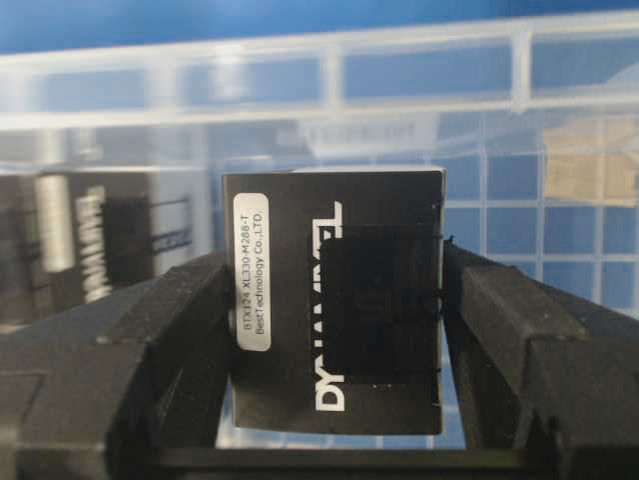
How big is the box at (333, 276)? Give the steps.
True size ≈ 5.6 cm
Opposite edges: (333, 172), (333, 432)
Apparent size = 432 − 172 = 260 px
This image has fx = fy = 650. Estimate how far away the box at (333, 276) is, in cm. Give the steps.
Distance = focal length × true size ÷ apparent size = 650 × 5.6 ÷ 260 = 14.0 cm
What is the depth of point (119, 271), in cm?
23.8
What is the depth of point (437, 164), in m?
0.261
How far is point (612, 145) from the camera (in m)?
0.240
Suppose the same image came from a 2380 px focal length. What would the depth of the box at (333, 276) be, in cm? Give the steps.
Distance = focal length × true size ÷ apparent size = 2380 × 5.6 ÷ 260 = 51.3 cm
